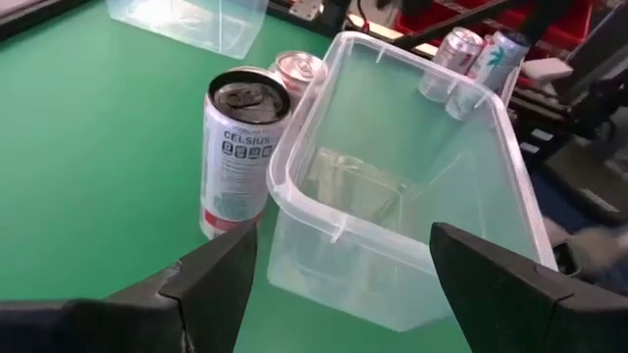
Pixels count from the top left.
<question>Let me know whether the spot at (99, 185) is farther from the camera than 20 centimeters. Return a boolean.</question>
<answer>true</answer>
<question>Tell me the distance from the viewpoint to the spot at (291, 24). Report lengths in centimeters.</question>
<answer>65.1 centimeters, roughly.</answer>
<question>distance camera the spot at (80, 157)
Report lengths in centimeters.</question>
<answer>Close to 31.4 centimeters.</answer>
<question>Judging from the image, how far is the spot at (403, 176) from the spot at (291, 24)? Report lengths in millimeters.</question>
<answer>Roughly 419 millimeters.</answer>
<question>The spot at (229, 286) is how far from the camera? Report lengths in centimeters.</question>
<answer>The depth is 7.9 centimeters.</answer>
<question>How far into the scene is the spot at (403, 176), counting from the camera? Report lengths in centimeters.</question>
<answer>43.5 centimeters, roughly.</answer>
